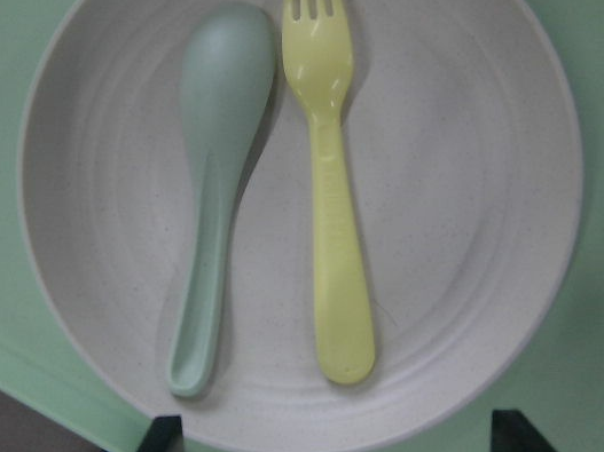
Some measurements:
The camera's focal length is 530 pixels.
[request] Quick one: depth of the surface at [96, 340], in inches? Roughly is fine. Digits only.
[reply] 8
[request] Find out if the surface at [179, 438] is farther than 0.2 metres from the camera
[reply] nope
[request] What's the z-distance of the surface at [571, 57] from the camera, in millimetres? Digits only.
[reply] 211
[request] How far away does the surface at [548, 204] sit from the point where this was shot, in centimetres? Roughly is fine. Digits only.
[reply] 19
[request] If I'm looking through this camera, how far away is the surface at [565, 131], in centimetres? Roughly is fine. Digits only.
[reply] 18
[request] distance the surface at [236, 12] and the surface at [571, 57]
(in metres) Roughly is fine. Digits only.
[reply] 0.13
